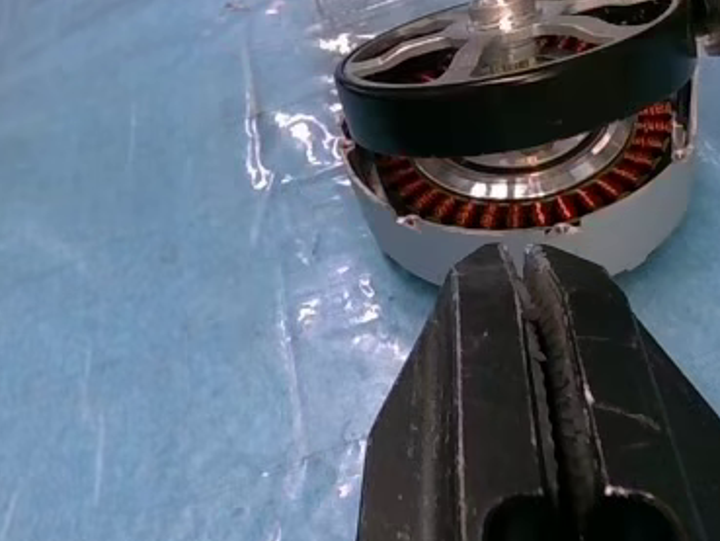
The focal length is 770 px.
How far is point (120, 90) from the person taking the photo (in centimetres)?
28.6

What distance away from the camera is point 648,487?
0.060 meters

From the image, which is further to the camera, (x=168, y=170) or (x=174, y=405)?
(x=168, y=170)

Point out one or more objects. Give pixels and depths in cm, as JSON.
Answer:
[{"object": "motor housing", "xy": [518, 208], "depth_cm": 17.4}, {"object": "copper-coloured windings", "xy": [594, 170], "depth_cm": 17.5}]

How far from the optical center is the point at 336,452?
0.572 ft

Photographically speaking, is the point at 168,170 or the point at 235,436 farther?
the point at 168,170

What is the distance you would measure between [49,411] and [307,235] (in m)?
0.077

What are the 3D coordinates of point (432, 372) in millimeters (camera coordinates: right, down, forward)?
(7, 10, 75)

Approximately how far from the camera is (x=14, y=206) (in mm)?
258

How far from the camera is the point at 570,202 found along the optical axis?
0.564 ft

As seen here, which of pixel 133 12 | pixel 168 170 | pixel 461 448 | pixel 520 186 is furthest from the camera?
pixel 133 12

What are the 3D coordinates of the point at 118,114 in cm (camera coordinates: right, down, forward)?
(-8.4, -5.5, 27.5)

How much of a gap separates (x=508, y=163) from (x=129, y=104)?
0.511 ft

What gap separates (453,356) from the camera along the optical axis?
0.074m

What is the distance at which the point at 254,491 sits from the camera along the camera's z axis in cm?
17.4

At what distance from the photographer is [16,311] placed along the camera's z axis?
8.94 inches

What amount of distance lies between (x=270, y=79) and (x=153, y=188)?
0.188ft

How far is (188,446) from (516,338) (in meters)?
0.126
